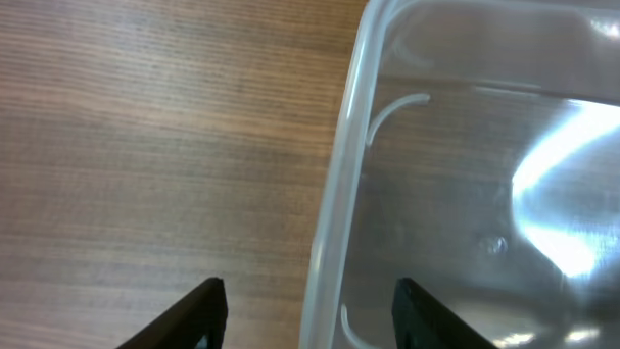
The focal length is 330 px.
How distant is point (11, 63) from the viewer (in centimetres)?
16.4

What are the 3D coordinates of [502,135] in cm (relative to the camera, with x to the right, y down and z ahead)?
(9.8, -2.0, 16.7)

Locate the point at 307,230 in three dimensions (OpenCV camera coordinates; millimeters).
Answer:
(-1, 29, 176)

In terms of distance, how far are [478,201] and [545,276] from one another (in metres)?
0.06

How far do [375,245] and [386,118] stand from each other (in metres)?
0.07

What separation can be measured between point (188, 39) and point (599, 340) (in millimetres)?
274

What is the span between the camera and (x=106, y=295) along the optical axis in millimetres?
183

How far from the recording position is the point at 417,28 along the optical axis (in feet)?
0.52

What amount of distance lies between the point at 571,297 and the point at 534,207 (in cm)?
5.8

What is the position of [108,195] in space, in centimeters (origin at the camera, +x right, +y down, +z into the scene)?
(-10.5, 1.1, 17.4)

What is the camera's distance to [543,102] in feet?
0.54

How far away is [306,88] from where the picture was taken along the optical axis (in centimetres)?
16.4

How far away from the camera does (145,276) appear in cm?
18.0

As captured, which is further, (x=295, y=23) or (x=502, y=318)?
(x=502, y=318)

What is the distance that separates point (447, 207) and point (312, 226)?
7.2 centimetres

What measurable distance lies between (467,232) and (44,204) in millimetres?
225

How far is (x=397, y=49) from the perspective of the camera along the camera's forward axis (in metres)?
0.16

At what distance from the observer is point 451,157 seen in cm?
16.9

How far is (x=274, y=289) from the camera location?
0.18 m
